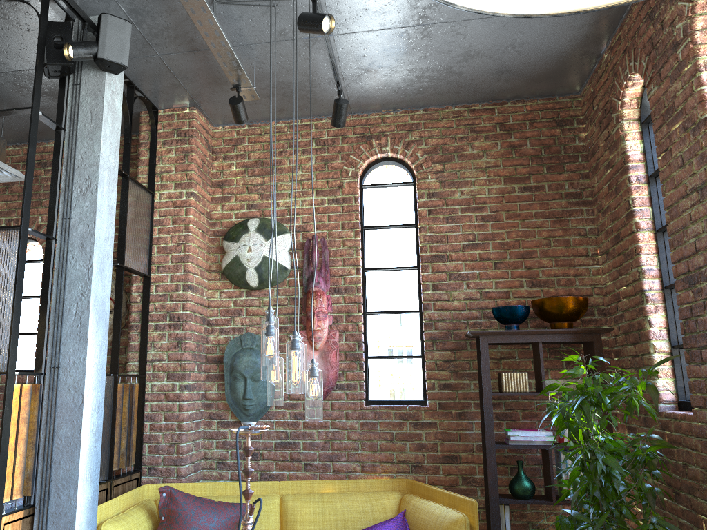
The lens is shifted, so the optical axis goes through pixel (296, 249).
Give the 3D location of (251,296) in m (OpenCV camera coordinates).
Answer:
(-0.32, 0.34, 4.37)

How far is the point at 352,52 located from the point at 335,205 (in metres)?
1.14

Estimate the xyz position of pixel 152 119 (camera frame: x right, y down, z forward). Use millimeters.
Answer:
(-1033, -931, 4370)

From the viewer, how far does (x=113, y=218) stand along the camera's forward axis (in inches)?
127

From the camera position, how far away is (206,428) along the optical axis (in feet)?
13.9

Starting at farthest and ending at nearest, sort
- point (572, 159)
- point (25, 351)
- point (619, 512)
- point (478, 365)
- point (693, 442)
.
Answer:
point (25, 351)
point (572, 159)
point (478, 365)
point (693, 442)
point (619, 512)

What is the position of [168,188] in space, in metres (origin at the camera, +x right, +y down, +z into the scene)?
(-0.89, -0.43, 4.28)

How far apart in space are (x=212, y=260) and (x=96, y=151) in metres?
1.55

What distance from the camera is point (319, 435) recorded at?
4079 millimetres

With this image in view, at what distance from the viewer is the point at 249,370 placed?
415 centimetres

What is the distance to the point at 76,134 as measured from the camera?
124 inches

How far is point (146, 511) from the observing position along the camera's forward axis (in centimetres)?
344

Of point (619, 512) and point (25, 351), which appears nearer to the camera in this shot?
point (619, 512)

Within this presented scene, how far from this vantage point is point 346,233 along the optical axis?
4336mm

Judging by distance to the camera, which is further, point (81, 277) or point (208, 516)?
point (208, 516)

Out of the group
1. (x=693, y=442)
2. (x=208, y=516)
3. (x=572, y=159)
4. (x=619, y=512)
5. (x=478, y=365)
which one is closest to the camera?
(x=619, y=512)

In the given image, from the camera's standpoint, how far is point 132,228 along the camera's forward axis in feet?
13.0

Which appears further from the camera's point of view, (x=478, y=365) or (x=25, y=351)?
(x=25, y=351)

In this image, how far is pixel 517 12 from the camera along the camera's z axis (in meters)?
0.83

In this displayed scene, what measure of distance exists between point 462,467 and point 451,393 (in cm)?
46

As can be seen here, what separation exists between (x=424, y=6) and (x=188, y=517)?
3042mm

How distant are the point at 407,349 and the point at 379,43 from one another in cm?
203

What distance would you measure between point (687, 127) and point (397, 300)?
6.95ft
